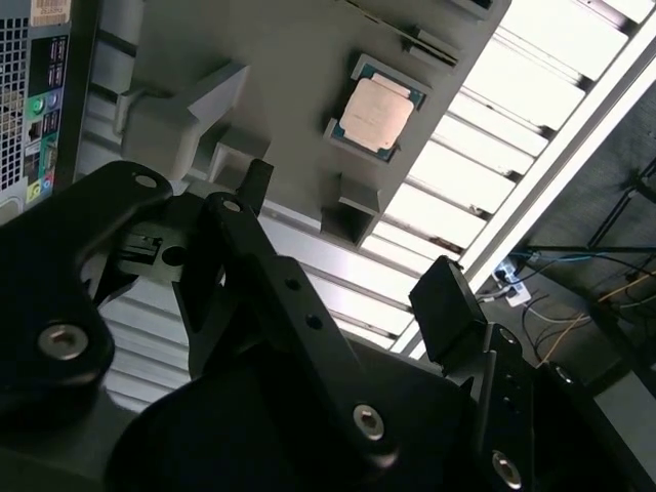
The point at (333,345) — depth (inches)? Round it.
Approx. 3 inches.

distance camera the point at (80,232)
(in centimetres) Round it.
Approx. 7 centimetres.

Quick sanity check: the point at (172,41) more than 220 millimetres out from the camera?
Yep.

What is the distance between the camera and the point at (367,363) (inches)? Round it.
Approx. 3 inches.

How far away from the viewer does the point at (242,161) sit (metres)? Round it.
Approx. 0.32 metres.

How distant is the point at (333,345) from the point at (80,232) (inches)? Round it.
Approx. 2 inches.

